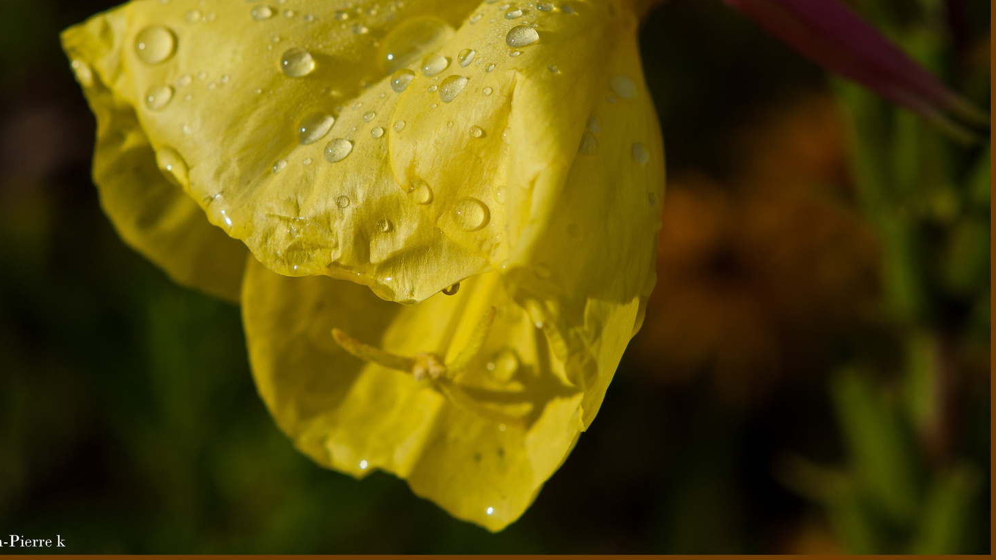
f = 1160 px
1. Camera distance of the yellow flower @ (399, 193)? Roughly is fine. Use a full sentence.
The yellow flower @ (399, 193) sits 0.07 m from the camera.
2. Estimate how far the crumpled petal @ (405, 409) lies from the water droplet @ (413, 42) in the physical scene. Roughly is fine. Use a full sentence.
The vector from the water droplet @ (413, 42) to the crumpled petal @ (405, 409) has a length of 0.03 m.
